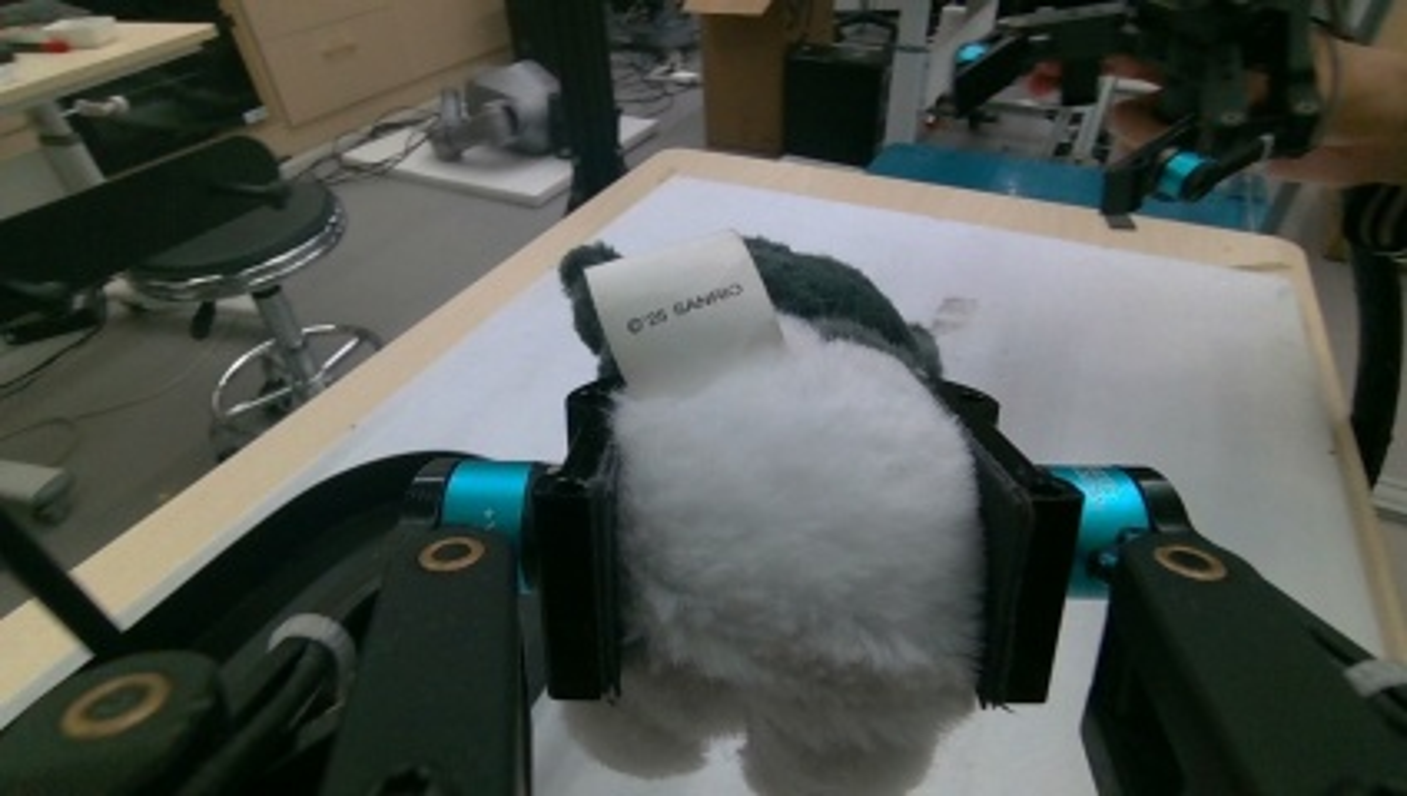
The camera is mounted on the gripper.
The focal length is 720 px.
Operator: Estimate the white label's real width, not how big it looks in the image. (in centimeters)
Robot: 2.2
